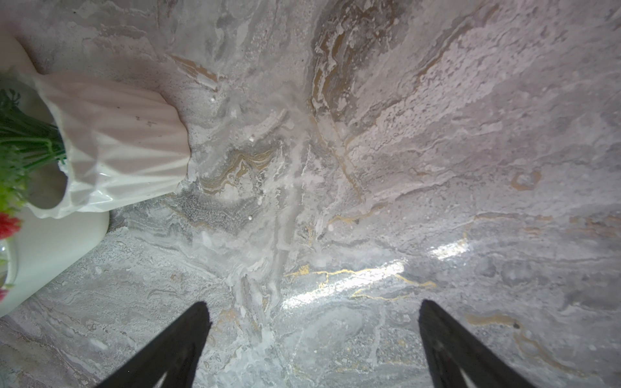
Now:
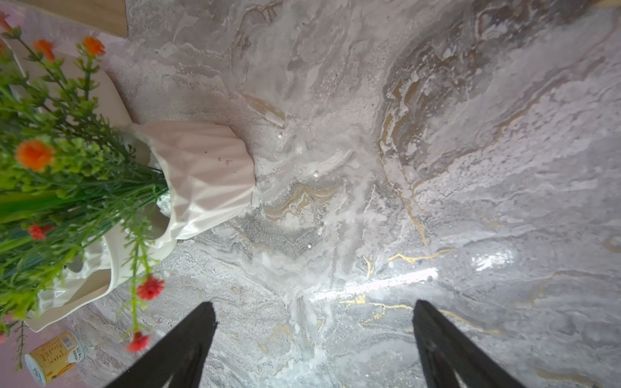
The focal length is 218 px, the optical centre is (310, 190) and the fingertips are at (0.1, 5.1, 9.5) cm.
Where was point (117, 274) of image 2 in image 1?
[17, 268]
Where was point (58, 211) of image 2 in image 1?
out of view
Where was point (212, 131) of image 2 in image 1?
[132, 91]
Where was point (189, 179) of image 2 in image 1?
[94, 134]
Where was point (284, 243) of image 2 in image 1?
[224, 219]
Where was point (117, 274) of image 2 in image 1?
[17, 269]
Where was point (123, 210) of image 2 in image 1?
out of view
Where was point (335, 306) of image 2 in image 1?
[279, 281]
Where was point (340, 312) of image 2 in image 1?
[285, 286]
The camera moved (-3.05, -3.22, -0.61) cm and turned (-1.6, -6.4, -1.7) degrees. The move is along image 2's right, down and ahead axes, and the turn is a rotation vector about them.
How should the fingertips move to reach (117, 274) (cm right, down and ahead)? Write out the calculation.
In image 1: (17, 268)
Lens distortion: small
With the camera's turn undone = (17, 268) rotated by (1.6, 6.4, 1.7) degrees = (77, 245)
Parallax in x = 77 − 117 = -40 px
Pixels from centre = 77 − 310 = -233 px
Depth = (focal length × move right − pixels from centre × move ahead) / parallax = (218 × (-3.05) − (-233) × (-0.61)) / (-40) = (-664.9 − 142.13) / (-40) = -807.03 / (-40) = 20.2 cm
Right of the camera ≈ -17.9 cm
Down from the camera ≈ 7.3 cm
From the fingertips = (right, down, depth) − fingertips = (-17.9, 7.3, 20.2) − (0.1, 5.1, 9.5) = (-18.0, 2.2, 10.7) cm
Would closing now pinch that exact spot? no
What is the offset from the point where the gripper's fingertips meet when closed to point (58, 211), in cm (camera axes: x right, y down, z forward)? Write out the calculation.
In image 1: out of view, so can't triangulate
Estimated depth ≈ 11.1 cm
Right of the camera = (x − centre x) × depth / focal length = (58 − 310) × 11.1 / 218 = -12.8 cm
Down from the camera = (y − centre y) × depth / focal length = (211 − 190) × 11.1 / 218 = 1.1 cm
From the fingertips = (right, down, depth) − fingertips = (-12.8, 1.1, 11.1) − (0.1, 5.1, 9.5) = (-12.9, -4.0, 1.6) cm
Would closing now pinch that exact spot? no
